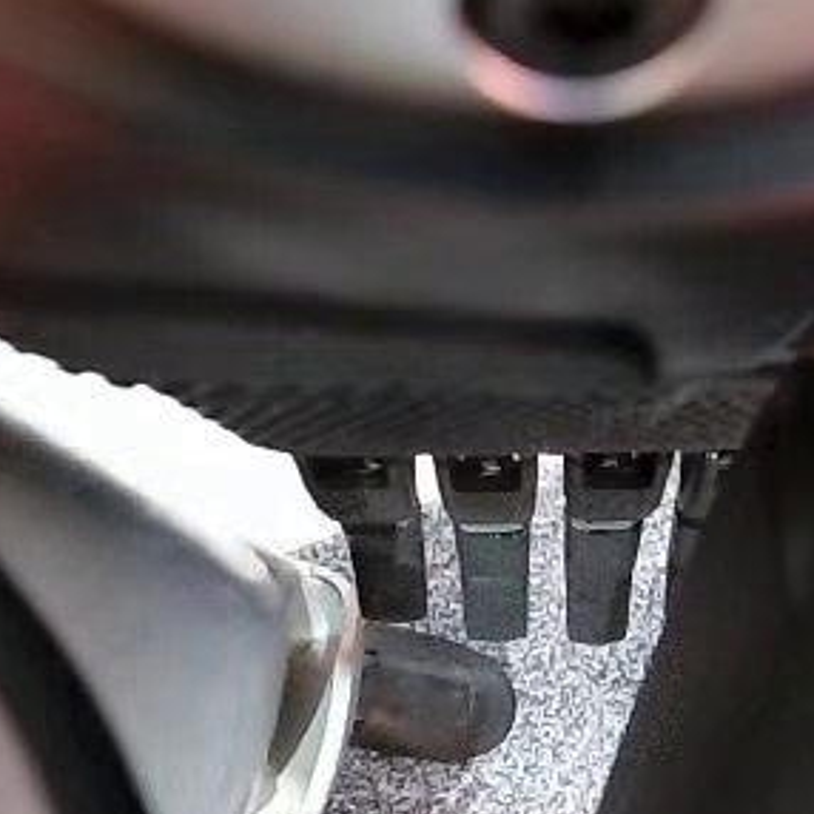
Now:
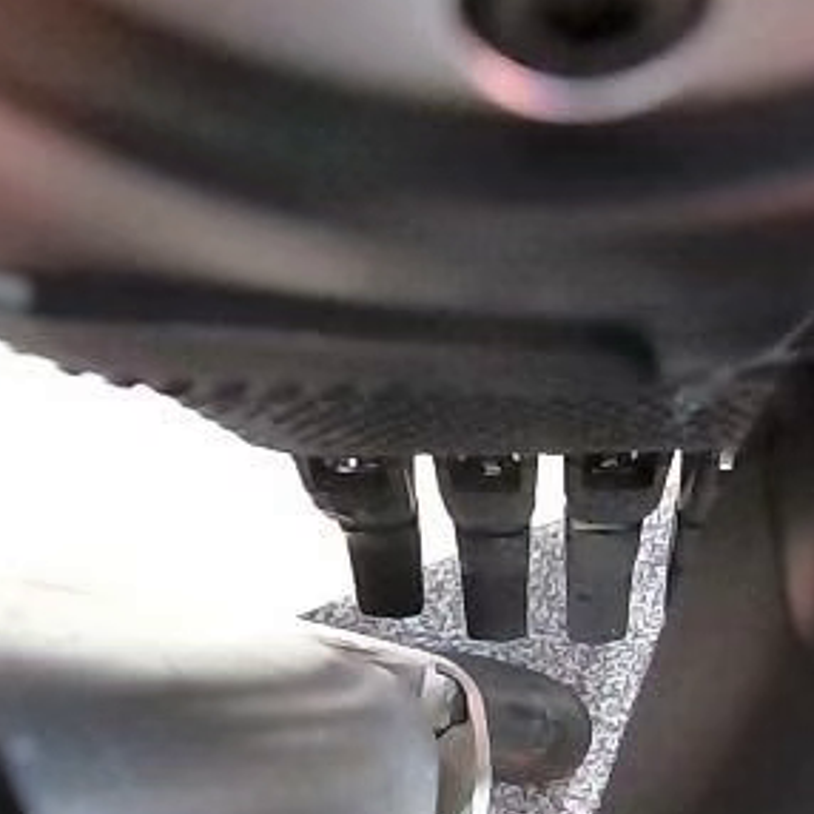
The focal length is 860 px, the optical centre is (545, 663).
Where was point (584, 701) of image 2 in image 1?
[511, 675]
